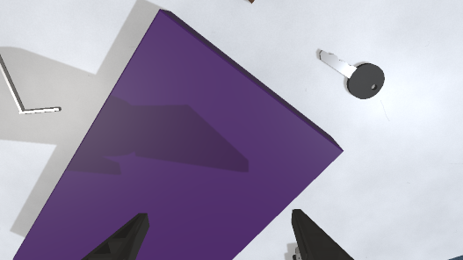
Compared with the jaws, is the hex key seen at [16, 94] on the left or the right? Left
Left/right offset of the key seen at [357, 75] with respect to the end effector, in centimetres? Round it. Right by 9 cm
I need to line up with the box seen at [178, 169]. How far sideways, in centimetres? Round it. Left by 3 cm
